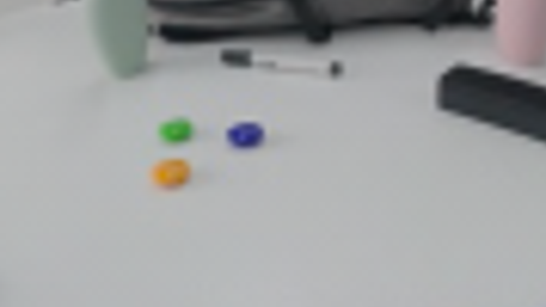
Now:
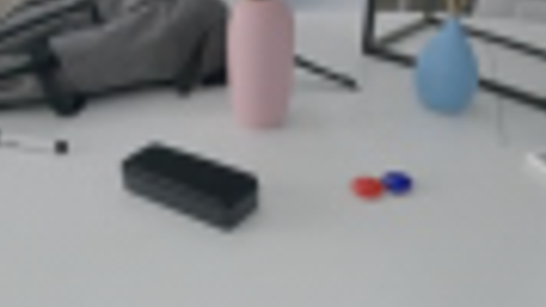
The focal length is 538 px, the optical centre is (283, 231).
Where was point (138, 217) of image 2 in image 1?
[464, 136]
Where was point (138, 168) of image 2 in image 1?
[456, 84]
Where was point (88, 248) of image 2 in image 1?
[432, 159]
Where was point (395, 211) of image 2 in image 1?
out of view
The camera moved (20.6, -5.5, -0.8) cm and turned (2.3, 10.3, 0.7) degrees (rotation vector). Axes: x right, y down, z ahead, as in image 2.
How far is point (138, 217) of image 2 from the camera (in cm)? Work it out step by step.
Same point in image 1: (464, 136)
Lens distortion: too large to triangulate
Estimated depth ≈ 47.6 cm
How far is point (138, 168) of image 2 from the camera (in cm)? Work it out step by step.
Same point in image 1: (456, 84)
Lens distortion: too large to triangulate
Estimated depth ≈ 48.7 cm
